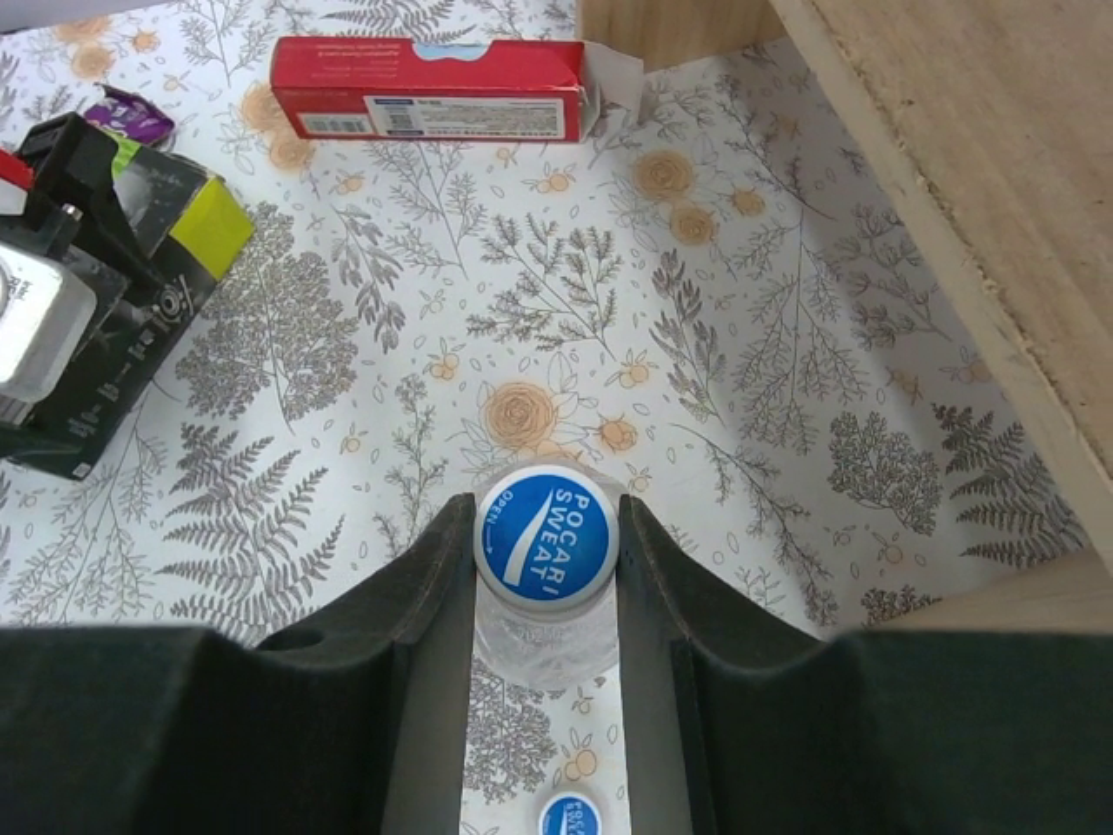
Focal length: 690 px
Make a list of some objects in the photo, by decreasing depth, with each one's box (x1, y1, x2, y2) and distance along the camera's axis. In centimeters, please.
- purple candy wrapper: [83, 85, 174, 146], 44.6 cm
- red cardboard box: [271, 37, 600, 143], 40.2 cm
- wooden shelf: [579, 0, 1113, 569], 17.6 cm

